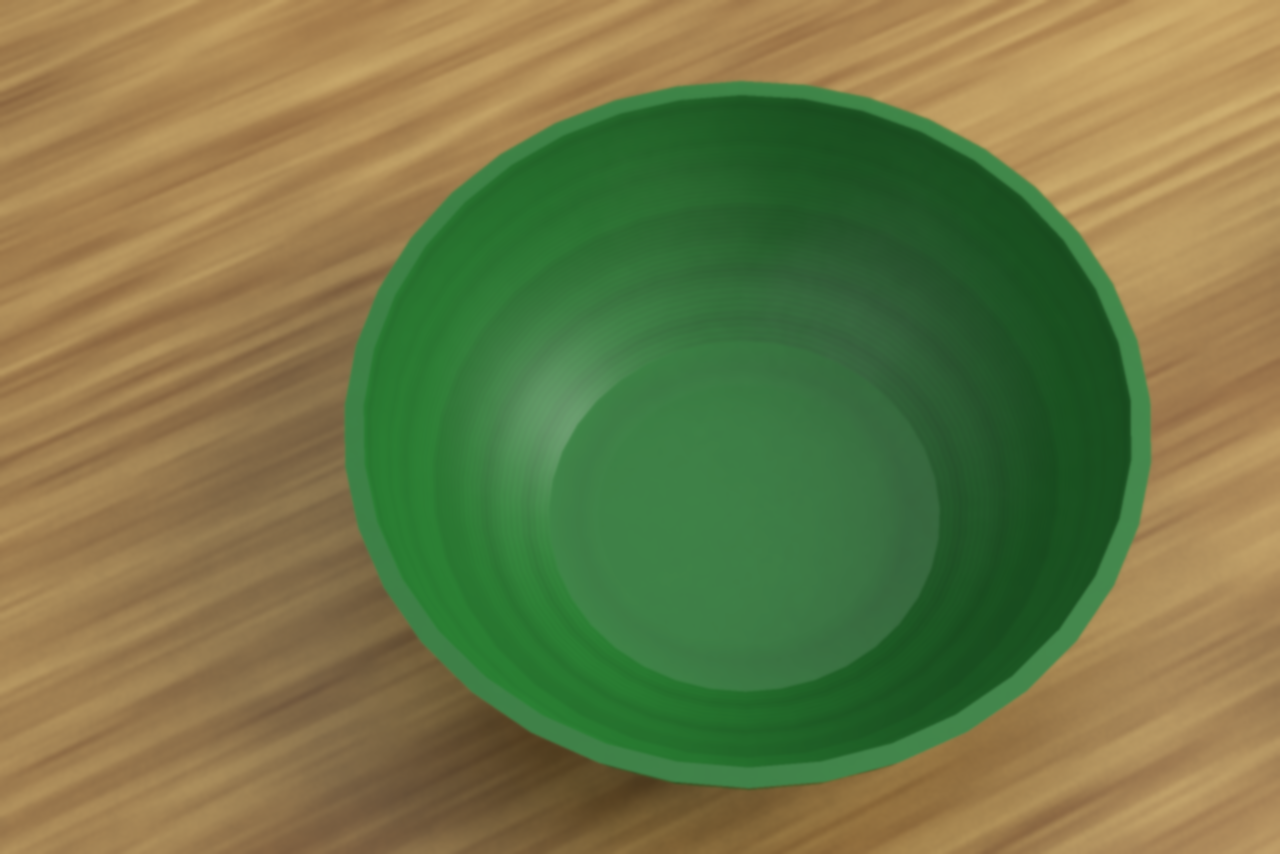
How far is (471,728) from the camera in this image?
357 mm

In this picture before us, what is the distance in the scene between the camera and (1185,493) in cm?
37.3

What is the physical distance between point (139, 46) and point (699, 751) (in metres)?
0.189

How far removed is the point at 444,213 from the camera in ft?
1.170

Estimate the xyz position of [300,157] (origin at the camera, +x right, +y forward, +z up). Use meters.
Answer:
(-0.064, 0.414, 0.051)

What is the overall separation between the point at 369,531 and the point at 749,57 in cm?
14.1

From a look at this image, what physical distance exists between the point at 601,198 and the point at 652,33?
6.4 centimetres

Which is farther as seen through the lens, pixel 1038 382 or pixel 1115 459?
pixel 1038 382

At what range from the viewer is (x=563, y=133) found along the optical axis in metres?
0.363

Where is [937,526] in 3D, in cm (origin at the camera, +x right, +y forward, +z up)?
(5.0, 36.7, -1.7)

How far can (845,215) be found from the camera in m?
0.376

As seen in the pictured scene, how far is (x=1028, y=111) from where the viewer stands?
0.413m

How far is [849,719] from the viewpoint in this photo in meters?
0.340

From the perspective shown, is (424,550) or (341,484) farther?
(341,484)

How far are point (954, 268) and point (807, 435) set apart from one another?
1.49 inches

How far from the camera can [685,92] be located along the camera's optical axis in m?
0.367

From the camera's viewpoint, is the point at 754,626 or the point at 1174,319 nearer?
the point at 754,626
